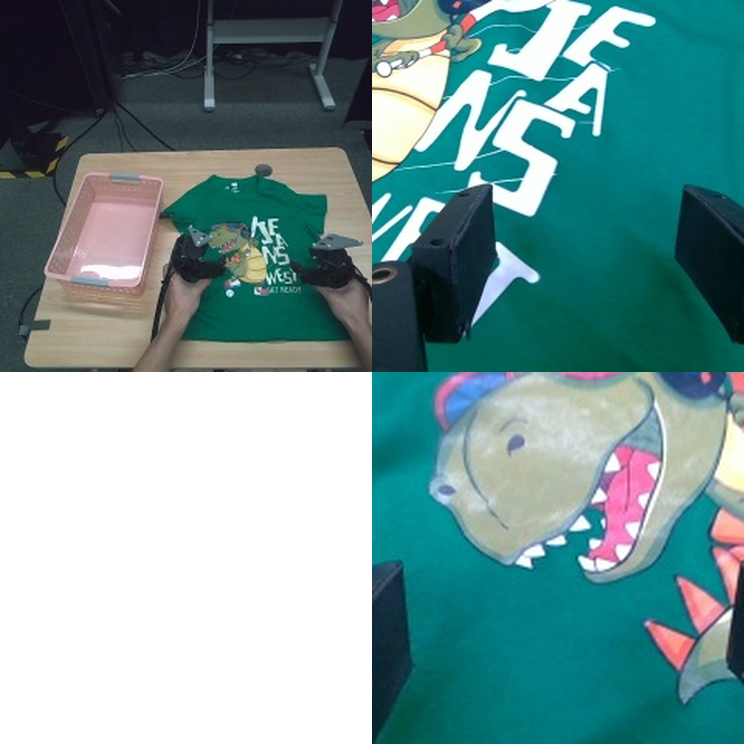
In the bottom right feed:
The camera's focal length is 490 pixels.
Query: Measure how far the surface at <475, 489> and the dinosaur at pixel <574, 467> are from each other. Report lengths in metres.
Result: Measured in 3D, the distance from the surface at <475, 489> to the dinosaur at pixel <574, 467> is 0.030 metres.
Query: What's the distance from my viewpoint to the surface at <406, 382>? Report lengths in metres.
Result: In camera coordinates, the surface at <406, 382> has a depth of 0.151 metres.
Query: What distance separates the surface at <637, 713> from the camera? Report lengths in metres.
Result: As far as I can tell, the surface at <637, 713> is 0.113 metres from the camera.
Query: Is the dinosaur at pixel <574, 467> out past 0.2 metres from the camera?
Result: No.
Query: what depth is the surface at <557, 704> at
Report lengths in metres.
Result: The surface at <557, 704> is at a depth of 0.112 metres.
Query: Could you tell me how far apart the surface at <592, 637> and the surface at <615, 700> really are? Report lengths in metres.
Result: The real-world distance between the surface at <592, 637> and the surface at <615, 700> is approximately 0.016 metres.
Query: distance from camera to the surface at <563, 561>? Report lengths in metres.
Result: The surface at <563, 561> sits 0.131 metres from the camera.
